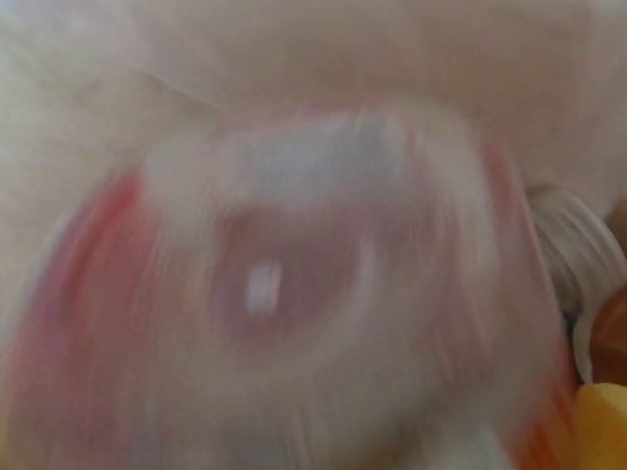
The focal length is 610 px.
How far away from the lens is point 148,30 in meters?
0.11

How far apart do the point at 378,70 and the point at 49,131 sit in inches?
2.73

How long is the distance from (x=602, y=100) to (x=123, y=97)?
4.00 inches

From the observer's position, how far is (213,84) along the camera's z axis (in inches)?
4.99

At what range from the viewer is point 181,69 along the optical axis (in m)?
0.12

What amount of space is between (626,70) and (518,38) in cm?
2.3

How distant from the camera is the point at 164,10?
0.340 feet

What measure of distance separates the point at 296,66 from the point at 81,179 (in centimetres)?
5.3

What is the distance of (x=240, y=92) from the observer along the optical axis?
0.433ft

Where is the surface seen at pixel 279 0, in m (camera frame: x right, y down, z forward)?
(-0.006, -0.042, 0.107)

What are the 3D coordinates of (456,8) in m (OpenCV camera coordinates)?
(0.027, -0.042, 0.112)

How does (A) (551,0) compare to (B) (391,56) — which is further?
(B) (391,56)

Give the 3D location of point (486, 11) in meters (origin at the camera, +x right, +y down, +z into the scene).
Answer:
(0.032, -0.042, 0.112)

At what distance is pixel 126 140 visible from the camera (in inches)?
5.17

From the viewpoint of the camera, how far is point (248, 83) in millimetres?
130

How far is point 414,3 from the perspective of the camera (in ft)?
0.36

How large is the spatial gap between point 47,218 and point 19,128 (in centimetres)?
2.8

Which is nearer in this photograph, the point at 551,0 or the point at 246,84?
the point at 551,0

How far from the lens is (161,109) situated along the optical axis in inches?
5.04

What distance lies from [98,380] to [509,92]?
10.5 cm
